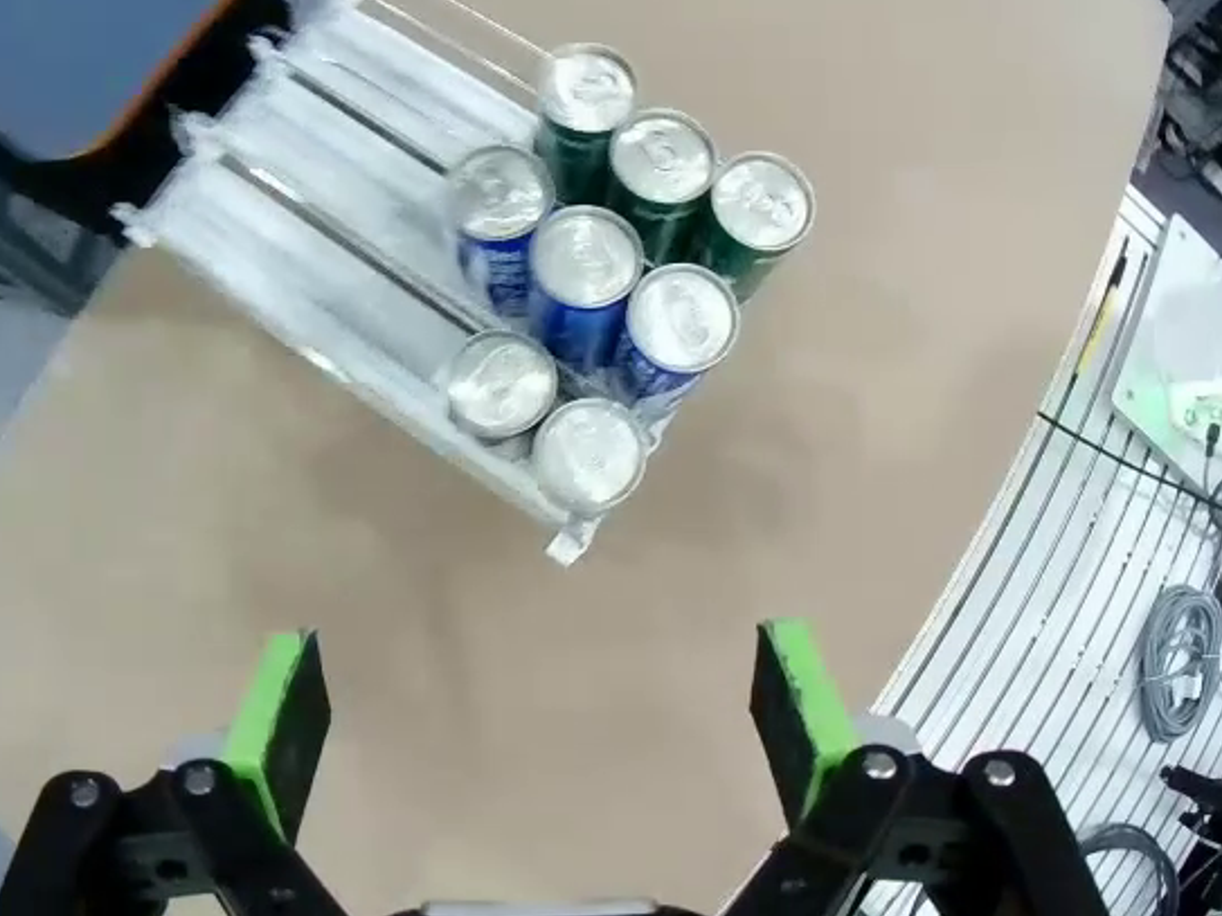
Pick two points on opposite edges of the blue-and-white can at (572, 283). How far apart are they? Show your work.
True size: about 4.6 cm
Opposite edges: (531, 269), (625, 302)
Size in the image = sqrt((625 - 531)^2 + (302 - 269)^2) = 100 px
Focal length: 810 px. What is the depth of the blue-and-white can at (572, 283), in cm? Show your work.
Distance from the camera = focal length * true size / size in the image = 810 * 4.6 / 100 = 37.3 cm
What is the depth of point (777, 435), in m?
0.503
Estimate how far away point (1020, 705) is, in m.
0.594
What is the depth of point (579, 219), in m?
0.375
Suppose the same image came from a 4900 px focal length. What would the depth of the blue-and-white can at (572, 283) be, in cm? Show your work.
Distance from the camera = focal length * true size / size in the image = 4900 * 4.6 / 100 = 225.4 cm
